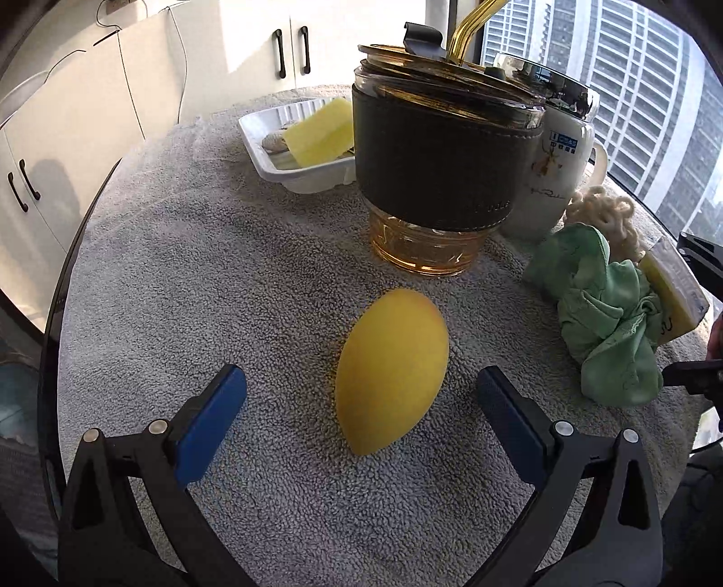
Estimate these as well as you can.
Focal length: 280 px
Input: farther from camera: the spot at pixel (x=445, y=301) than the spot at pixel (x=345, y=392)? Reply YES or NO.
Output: YES
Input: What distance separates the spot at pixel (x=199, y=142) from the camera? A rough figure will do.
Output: 12 inches
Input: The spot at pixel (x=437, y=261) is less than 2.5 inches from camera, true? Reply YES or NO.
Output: NO
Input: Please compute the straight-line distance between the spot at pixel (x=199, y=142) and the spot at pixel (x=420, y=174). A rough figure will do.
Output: 14 inches
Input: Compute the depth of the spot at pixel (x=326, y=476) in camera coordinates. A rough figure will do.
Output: 4 inches
